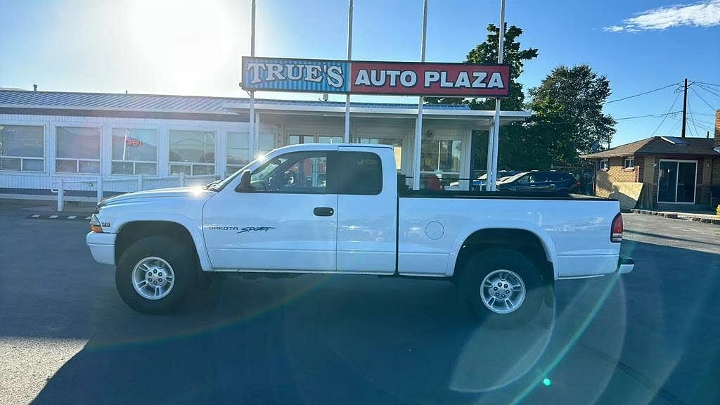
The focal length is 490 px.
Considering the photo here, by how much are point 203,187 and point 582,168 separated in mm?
40979

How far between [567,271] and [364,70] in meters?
8.29

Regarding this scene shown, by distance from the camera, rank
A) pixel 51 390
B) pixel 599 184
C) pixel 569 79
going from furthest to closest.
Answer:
1. pixel 569 79
2. pixel 599 184
3. pixel 51 390

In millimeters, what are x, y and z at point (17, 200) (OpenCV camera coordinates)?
(-12606, -91, 17906)

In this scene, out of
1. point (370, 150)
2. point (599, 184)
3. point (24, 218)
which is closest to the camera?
point (370, 150)

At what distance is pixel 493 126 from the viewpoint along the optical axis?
13586 mm

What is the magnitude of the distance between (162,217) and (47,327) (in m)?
1.56

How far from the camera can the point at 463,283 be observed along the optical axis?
5.25 meters

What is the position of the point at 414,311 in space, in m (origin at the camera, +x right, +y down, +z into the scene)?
(0.66, 1.32, 5.90)

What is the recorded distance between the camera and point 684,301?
6660mm

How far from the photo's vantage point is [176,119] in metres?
17.4

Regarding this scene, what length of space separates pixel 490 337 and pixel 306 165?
272cm

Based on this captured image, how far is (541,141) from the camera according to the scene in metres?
34.0

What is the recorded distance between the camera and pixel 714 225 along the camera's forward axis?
1733cm

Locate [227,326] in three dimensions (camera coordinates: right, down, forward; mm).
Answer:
(-1398, 1309, 5125)

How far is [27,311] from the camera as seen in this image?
18.0ft

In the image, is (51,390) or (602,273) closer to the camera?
(51,390)

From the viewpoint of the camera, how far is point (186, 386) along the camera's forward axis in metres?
3.76

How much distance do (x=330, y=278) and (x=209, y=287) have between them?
1.82 m

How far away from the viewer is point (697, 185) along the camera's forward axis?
994 inches

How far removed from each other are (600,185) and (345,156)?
2927 cm

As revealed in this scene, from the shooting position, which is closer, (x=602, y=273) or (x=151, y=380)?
(x=151, y=380)

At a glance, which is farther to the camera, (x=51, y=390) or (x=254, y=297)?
(x=254, y=297)
